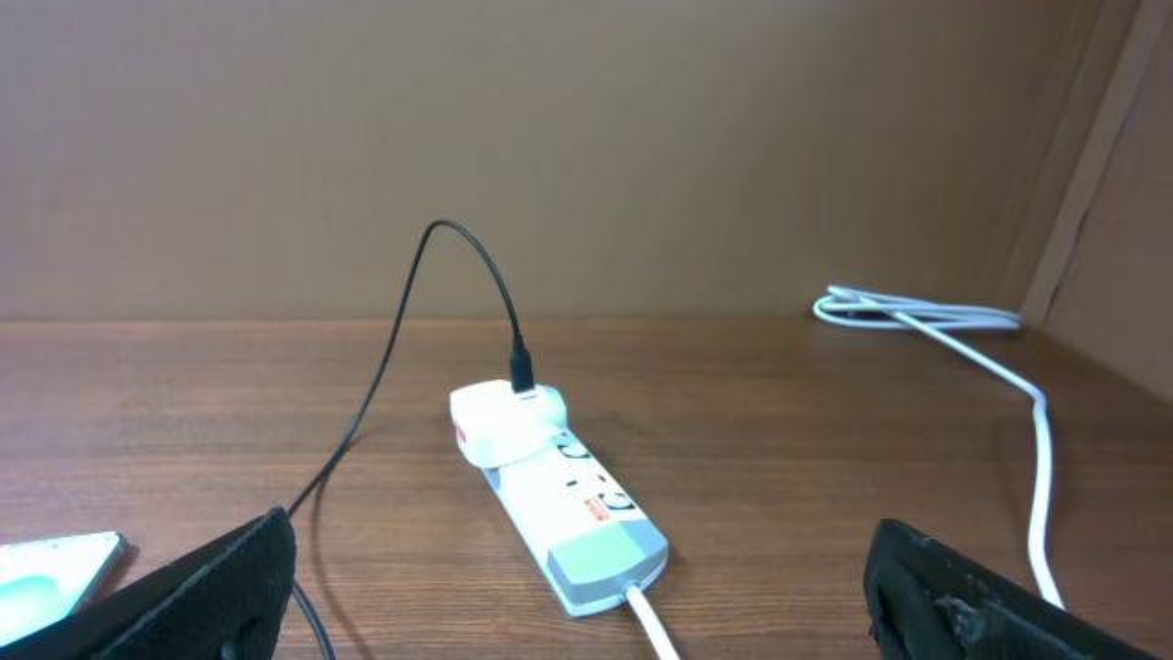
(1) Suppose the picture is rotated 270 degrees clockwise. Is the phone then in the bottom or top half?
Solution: Bottom
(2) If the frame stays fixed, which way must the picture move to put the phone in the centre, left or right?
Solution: Right
